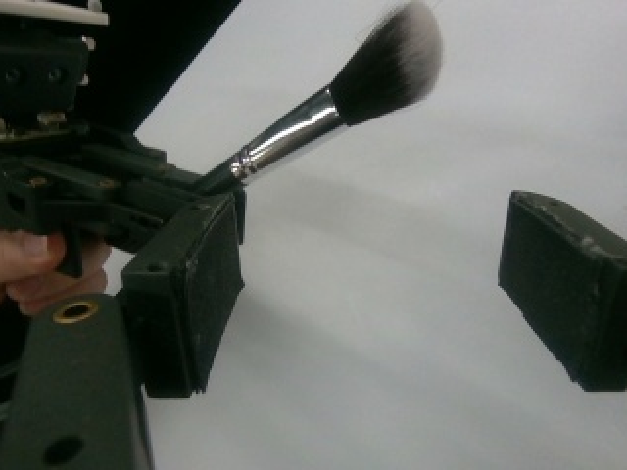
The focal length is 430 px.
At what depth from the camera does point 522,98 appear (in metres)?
0.243

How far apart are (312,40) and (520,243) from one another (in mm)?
362

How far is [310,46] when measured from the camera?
1.304 ft

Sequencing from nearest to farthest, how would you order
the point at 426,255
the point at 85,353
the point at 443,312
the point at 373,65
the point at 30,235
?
the point at 85,353 < the point at 373,65 < the point at 30,235 < the point at 443,312 < the point at 426,255

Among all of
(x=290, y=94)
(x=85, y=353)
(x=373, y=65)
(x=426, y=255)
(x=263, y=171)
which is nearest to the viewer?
(x=85, y=353)

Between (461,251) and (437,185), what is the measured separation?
4.8cm

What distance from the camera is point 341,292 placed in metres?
0.242

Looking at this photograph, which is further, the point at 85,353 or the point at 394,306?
the point at 394,306

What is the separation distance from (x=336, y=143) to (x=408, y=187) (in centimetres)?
7.9

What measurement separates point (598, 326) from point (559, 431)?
0.364 feet

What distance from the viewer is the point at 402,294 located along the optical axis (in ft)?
0.723

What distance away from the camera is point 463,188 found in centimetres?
23.3

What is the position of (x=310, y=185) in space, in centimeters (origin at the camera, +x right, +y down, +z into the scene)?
(-0.1, -3.5, 30.3)

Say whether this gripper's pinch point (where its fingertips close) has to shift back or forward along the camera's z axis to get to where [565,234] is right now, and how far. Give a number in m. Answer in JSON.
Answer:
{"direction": "back", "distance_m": 0.032}

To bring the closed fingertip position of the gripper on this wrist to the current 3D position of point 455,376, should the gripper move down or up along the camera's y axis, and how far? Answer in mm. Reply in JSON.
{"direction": "down", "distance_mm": 57}

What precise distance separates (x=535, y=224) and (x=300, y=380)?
0.553 ft

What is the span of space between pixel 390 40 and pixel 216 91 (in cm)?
36.8

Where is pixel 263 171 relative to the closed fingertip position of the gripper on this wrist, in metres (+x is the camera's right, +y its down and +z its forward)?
(-0.033, -0.029, 0.041)

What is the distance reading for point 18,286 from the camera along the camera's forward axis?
0.199m

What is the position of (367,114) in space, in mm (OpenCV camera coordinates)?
(16, -36, 127)

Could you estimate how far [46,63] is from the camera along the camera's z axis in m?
0.197

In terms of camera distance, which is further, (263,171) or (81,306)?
(263,171)

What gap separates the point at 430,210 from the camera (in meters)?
0.238

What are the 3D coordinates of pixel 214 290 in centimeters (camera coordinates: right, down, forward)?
(-2.0, 1.1, 8.7)

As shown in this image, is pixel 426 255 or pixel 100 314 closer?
pixel 100 314

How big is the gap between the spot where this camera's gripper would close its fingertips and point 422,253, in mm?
123

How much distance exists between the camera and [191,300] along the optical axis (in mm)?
75
